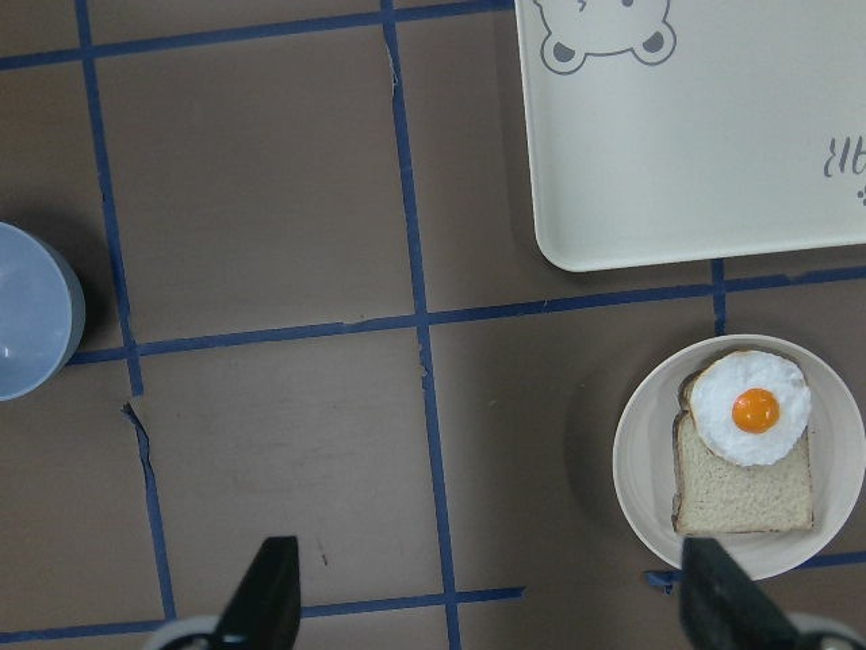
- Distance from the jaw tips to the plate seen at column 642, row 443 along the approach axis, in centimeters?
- 34.9 centimeters.
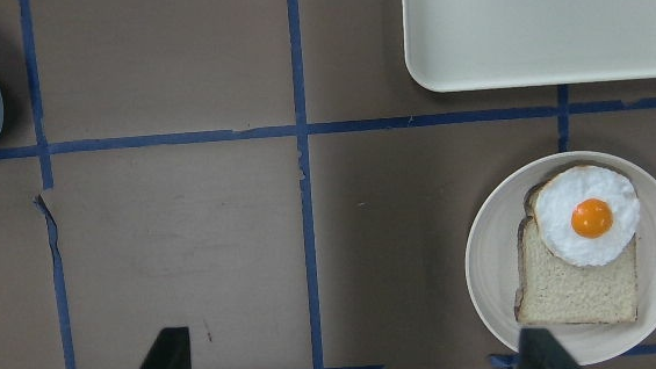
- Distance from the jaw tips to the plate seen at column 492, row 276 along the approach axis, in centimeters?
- 33.9 centimeters.
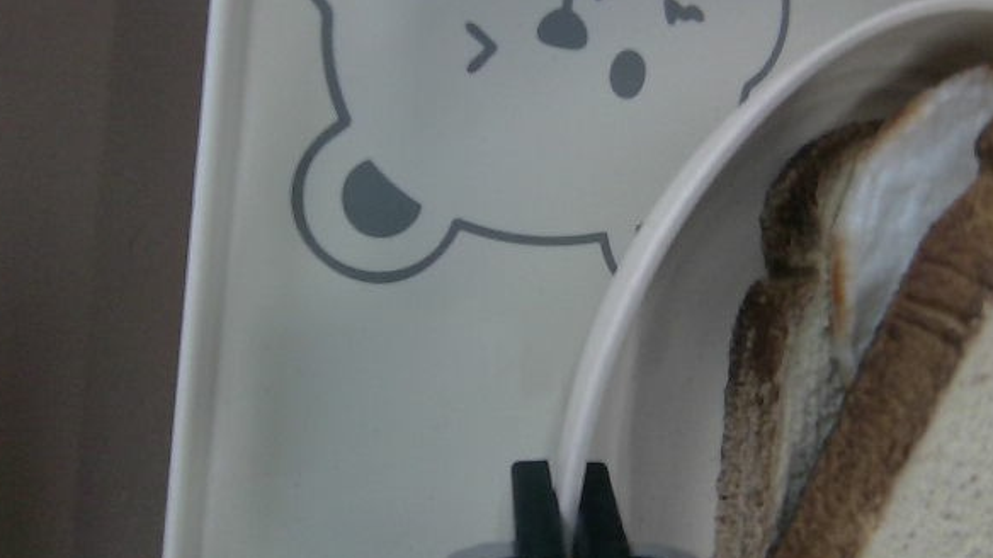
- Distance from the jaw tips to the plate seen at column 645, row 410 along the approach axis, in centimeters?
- 1.8 centimeters.
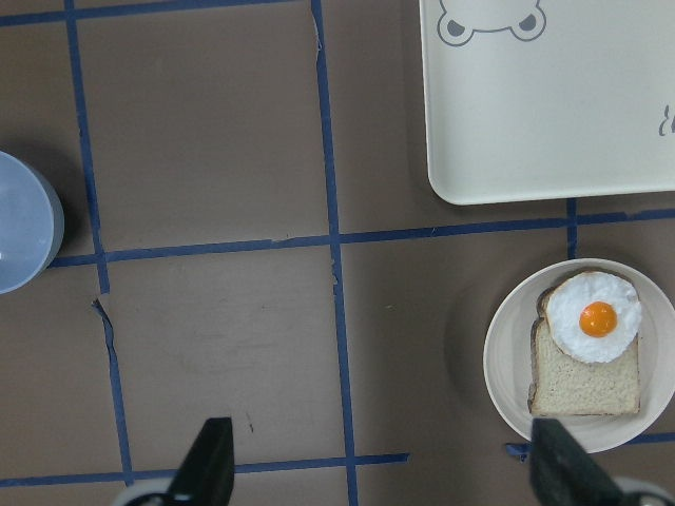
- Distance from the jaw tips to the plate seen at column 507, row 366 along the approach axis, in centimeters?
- 34.0 centimeters.
